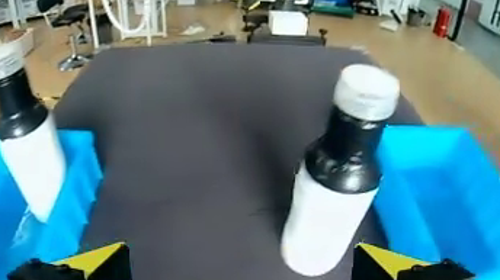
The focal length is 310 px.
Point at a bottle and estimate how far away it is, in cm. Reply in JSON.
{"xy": [337, 179], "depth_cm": 20.4}
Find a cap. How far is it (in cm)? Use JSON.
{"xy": [367, 93], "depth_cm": 17.3}
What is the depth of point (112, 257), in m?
0.093
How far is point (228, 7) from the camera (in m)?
3.629
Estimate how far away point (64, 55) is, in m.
2.397
